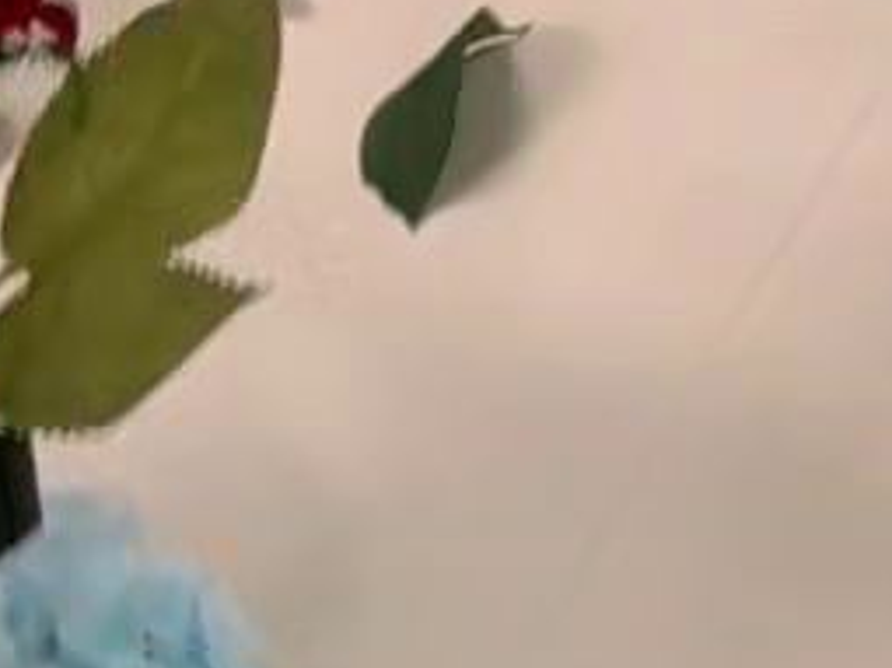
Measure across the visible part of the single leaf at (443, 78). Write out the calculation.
True span: about 9.0 cm
Edge pixels: (382, 196), (479, 10)
Span in pixels = sqrt((479 - 382)^2 + (196 - 10)^2) = 210 px
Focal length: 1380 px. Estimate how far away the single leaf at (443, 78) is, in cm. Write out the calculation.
Distance from the camera = focal length * true span / span in pixels = 1380 * 9.0 / 210 = 59.1 cm
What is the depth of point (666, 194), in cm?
52.9
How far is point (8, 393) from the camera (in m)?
0.25
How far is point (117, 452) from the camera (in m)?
0.55
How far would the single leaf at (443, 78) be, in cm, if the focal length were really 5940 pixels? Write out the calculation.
Distance from the camera = focal length * true span / span in pixels = 5940 * 9.0 / 210 = 254.6 cm
